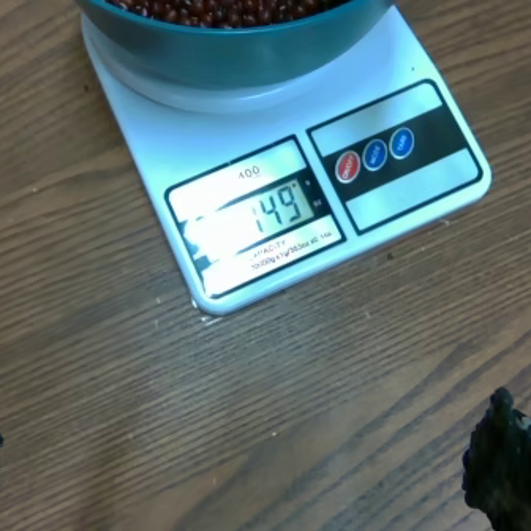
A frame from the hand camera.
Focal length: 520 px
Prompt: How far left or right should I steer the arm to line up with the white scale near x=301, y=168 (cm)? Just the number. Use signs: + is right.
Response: 3.0

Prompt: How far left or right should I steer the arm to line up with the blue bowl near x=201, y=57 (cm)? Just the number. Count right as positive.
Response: -1.2

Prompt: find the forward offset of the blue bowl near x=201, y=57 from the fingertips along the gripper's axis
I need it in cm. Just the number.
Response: 12.2

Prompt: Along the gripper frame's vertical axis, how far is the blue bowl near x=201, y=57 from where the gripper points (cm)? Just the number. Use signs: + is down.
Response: -5.3

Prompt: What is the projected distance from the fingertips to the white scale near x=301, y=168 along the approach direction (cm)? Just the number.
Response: 16.0

